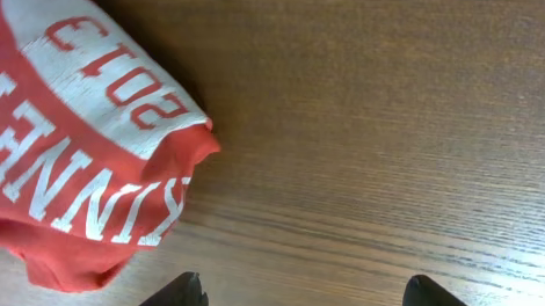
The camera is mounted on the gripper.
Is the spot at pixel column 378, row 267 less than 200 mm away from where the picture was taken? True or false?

False.

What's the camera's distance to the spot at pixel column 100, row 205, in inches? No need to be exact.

Somewhere near 8 in.

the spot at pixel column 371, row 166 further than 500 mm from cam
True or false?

False.

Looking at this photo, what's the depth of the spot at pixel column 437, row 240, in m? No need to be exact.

It's 0.23 m away.

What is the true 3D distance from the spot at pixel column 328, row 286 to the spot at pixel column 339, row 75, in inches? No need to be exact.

Best guess: 6 in.

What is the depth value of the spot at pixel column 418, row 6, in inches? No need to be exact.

It's roughly 8 in from the lens.

